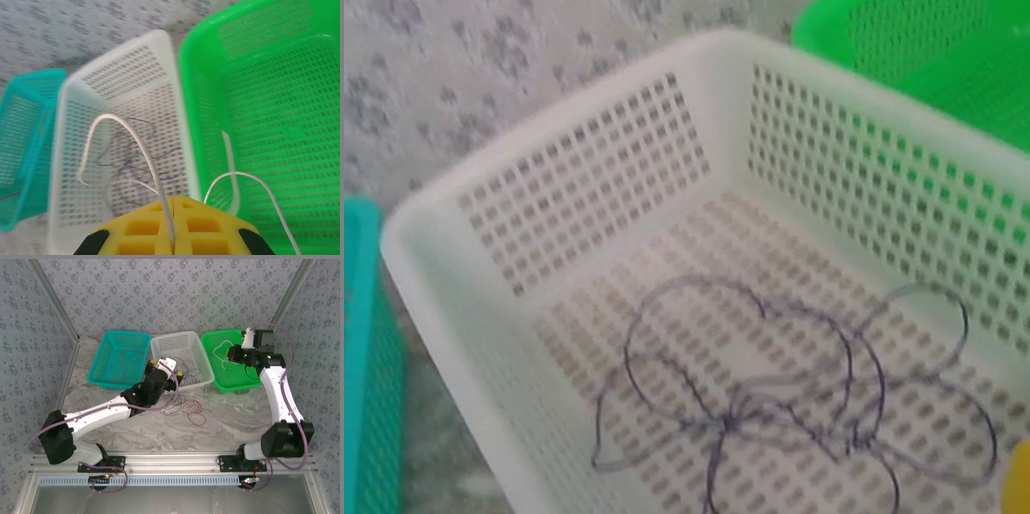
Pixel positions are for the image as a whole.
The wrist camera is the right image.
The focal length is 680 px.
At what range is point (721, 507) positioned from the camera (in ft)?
1.101

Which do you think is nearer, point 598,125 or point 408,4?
point 598,125

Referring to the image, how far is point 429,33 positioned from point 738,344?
1.028 ft

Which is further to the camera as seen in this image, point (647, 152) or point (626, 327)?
point (647, 152)

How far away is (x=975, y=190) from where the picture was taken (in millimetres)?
333

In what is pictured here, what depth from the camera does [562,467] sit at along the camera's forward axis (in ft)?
0.986

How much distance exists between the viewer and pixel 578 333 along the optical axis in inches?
16.80

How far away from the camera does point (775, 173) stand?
0.456 metres

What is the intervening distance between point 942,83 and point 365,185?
45.9cm

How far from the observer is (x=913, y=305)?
1.275 feet

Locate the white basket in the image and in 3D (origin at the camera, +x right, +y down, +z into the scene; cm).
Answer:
(593,180), at (-6.1, -5.0, 44.0)

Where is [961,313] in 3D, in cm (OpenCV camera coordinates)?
(14.5, 2.9, 36.6)

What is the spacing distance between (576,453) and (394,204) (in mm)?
315

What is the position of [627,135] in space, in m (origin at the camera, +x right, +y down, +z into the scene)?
(-0.039, -0.080, 0.441)

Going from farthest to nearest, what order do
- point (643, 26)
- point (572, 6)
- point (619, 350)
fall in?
point (643, 26) > point (572, 6) > point (619, 350)

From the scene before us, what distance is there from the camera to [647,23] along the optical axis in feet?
1.775

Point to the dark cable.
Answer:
[758,414]

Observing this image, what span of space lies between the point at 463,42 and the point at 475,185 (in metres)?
0.154

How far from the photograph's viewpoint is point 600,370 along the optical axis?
40.3 cm
